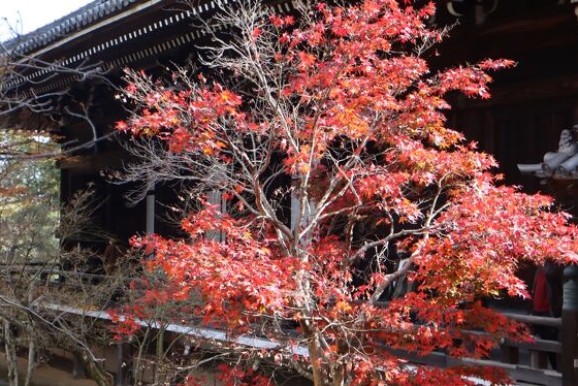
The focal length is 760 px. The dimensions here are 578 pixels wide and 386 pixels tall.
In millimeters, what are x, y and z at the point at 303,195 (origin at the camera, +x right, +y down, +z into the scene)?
(129, 22, 6576)

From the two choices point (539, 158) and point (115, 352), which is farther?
point (115, 352)

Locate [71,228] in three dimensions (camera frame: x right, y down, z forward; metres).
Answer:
(-3.76, 0.62, 13.15)

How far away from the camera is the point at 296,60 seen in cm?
747

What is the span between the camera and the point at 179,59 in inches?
465

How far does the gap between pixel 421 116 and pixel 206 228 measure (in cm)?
213

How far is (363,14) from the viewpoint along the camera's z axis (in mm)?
6639

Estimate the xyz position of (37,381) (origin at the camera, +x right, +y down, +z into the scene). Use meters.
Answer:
(-5.18, 3.88, 15.68)

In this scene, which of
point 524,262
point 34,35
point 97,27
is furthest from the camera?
point 34,35

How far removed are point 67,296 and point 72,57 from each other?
4211mm

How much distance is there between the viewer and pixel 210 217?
21.9ft

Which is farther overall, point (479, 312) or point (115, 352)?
point (115, 352)

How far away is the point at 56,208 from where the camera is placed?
14.9 m

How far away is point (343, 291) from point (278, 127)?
5.09 ft

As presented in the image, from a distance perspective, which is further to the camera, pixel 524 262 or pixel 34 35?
pixel 34 35

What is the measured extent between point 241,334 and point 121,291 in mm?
5578

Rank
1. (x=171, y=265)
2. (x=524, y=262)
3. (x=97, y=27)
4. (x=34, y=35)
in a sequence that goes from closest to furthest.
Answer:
(x=171, y=265), (x=524, y=262), (x=97, y=27), (x=34, y=35)

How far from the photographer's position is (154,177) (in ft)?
27.8

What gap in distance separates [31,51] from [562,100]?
8953 millimetres

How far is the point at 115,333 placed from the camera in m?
12.9

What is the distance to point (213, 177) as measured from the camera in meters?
7.34

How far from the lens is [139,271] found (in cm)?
1174

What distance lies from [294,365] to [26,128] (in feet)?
37.1
